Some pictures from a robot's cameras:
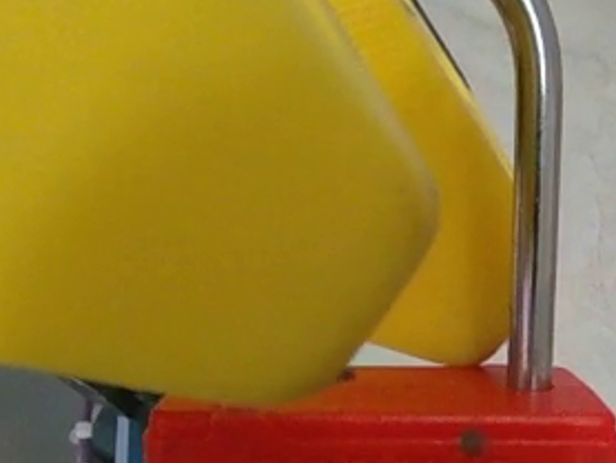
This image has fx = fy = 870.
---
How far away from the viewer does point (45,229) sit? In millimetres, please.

40 mm

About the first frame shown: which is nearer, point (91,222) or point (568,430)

point (91,222)

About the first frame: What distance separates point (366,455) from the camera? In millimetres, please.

71 mm

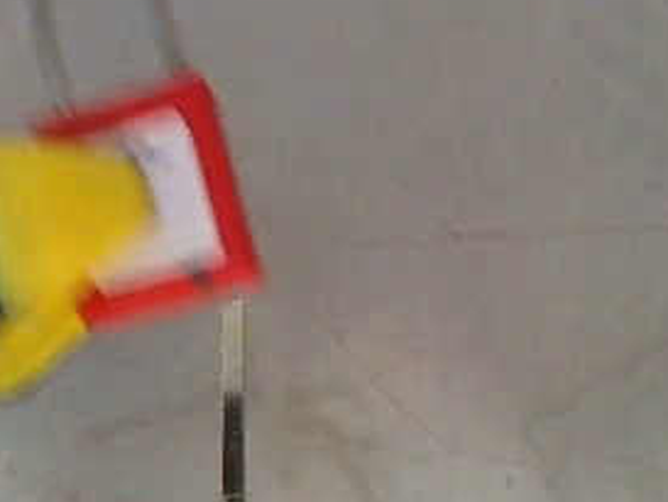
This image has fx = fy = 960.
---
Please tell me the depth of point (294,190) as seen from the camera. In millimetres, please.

269 mm

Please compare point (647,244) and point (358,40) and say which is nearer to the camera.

point (647,244)

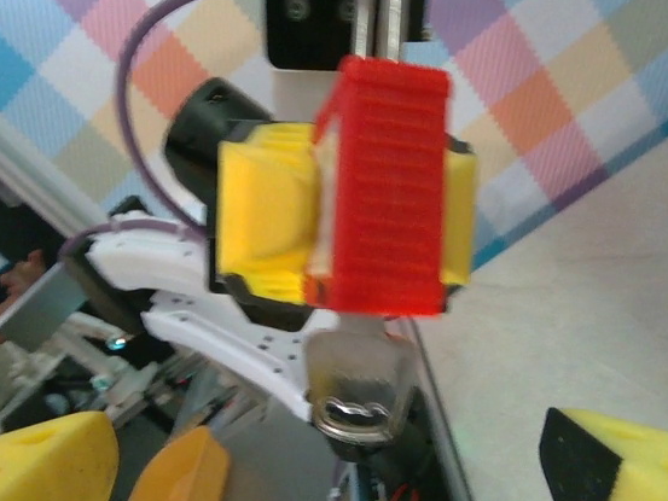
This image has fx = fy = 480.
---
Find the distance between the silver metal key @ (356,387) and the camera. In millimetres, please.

96 mm

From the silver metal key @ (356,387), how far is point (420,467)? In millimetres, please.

422 mm

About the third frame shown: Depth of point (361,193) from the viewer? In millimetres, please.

82 mm

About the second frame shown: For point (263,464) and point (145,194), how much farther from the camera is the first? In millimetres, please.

55 mm

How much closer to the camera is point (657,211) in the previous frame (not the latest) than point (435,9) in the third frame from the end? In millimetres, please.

347 mm

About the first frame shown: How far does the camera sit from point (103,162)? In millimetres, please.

40 mm

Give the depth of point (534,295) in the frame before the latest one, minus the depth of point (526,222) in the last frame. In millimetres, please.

-514 mm

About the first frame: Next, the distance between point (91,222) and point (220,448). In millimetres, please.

37 mm

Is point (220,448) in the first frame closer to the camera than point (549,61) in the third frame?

yes

